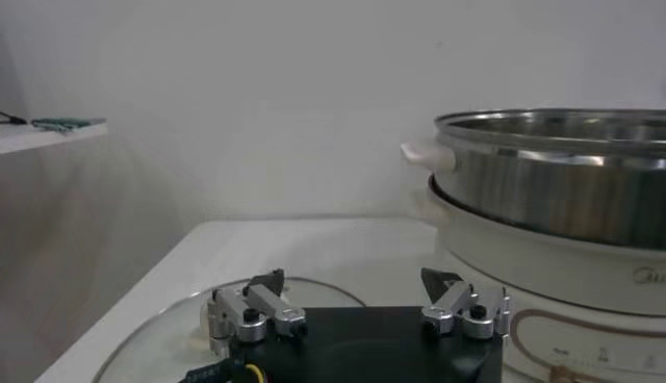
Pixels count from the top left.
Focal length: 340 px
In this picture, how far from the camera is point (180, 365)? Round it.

Approximately 13 in.

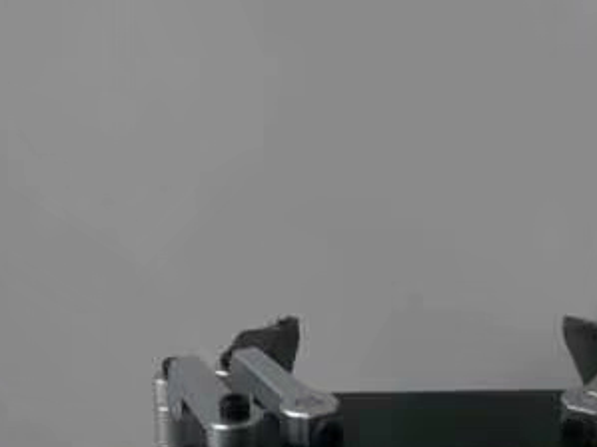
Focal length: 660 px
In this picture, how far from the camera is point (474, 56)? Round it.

Approximately 24 in.

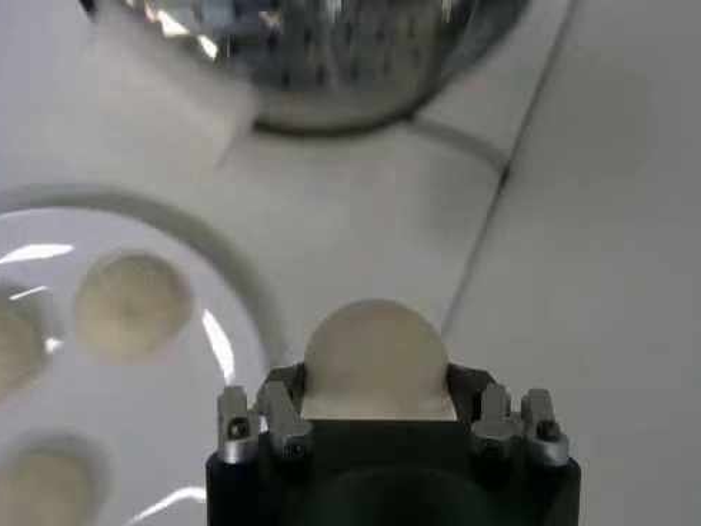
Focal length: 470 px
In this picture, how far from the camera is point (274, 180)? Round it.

Approximately 19 in.

